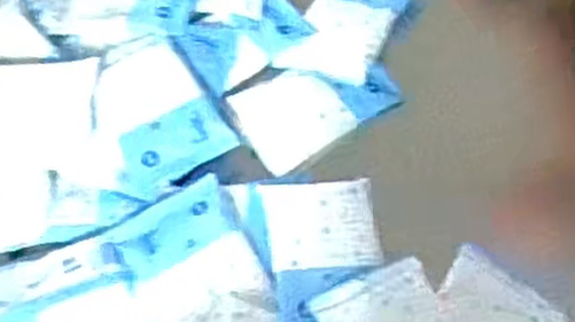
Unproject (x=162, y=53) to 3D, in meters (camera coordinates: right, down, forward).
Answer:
(-0.108, -0.093, 0.737)

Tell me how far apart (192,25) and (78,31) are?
4.14 inches

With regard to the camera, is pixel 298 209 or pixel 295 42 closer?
pixel 298 209

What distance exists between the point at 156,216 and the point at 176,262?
0.132 ft

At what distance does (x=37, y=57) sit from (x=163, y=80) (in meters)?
0.122

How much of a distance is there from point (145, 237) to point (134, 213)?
22 millimetres

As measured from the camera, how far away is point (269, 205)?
2.149 ft

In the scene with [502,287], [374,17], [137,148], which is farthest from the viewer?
[374,17]

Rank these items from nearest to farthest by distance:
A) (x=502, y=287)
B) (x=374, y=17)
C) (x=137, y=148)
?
1. (x=502, y=287)
2. (x=137, y=148)
3. (x=374, y=17)

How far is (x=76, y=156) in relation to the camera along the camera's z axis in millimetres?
708

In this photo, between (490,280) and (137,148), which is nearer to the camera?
(490,280)

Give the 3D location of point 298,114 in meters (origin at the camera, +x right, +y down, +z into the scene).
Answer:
(0.010, -0.040, 0.723)

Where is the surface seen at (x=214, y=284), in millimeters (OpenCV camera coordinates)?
(-54, 92, 638)

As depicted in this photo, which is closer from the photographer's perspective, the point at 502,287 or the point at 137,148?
the point at 502,287

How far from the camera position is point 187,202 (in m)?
0.658

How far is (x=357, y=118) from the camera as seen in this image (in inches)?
28.27

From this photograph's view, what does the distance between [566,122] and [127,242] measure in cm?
60.2

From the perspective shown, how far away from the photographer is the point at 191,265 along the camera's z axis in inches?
25.34

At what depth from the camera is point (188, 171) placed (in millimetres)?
681

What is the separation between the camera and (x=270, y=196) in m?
0.657

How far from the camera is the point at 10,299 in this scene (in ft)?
2.160

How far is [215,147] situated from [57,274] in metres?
0.155

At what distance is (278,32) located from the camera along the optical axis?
2.508 ft
